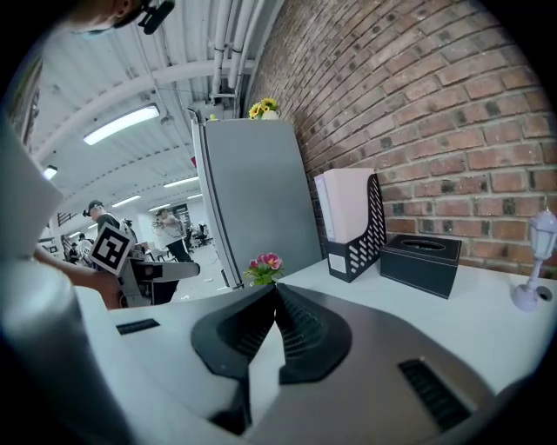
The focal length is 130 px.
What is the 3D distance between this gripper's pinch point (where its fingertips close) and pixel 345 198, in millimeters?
319

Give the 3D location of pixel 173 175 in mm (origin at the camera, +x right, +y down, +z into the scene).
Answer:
(-3137, -1348, 3187)

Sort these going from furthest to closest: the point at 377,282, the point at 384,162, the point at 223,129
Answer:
the point at 223,129
the point at 384,162
the point at 377,282

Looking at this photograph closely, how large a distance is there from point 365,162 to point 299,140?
485mm

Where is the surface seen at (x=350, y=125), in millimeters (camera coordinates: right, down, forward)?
(296, -393, 434)

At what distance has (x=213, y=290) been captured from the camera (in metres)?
1.766

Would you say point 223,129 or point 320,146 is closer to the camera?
point 223,129

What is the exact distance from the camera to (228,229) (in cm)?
57.2

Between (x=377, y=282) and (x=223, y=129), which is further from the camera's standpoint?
(x=223, y=129)

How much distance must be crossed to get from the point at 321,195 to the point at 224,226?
1.423 ft

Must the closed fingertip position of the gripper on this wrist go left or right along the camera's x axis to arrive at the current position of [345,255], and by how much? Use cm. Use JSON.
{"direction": "right", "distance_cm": 19.7}

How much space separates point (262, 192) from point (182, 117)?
253.1 cm

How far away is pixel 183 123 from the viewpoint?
1.793 m

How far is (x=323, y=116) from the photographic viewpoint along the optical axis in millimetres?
537

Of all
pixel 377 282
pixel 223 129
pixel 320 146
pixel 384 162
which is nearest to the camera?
pixel 377 282

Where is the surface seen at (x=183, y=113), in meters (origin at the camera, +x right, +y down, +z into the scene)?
(-1.613, -1.807, 1.544)

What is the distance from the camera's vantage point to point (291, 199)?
2.236 ft

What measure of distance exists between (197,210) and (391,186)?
13.747 feet

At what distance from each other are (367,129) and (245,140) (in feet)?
1.785

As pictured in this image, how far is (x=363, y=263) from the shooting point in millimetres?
368

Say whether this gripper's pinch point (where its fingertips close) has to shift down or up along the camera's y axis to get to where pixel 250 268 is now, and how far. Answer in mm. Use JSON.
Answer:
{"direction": "down", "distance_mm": 76}

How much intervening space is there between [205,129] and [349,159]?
0.684 meters

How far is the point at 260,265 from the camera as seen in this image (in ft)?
1.096

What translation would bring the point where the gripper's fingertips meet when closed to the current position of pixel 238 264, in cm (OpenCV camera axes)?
(-18.6, 15.8, 48.2)

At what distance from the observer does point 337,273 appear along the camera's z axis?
1.258 feet

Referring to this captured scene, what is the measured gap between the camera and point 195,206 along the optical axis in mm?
3478

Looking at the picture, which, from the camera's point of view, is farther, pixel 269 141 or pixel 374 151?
pixel 269 141
